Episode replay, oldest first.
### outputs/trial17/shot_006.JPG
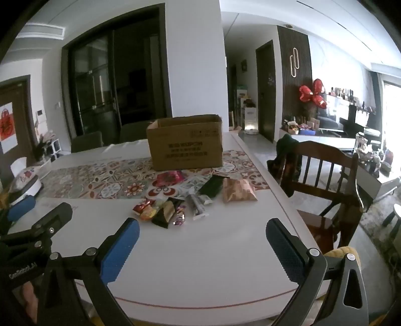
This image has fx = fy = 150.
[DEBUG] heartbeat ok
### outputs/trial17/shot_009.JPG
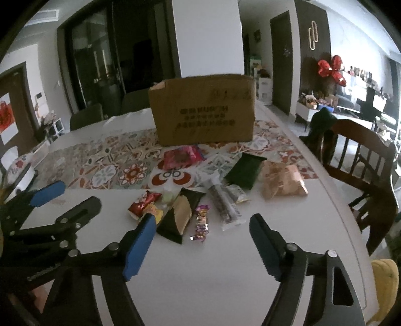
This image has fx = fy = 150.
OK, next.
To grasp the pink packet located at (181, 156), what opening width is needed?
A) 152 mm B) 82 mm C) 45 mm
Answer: C
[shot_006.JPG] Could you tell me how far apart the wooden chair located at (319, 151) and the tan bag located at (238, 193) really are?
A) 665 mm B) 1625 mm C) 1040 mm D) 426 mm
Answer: D
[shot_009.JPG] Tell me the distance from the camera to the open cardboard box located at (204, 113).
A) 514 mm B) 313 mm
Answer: B
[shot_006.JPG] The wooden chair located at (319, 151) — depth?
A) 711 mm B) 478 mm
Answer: B
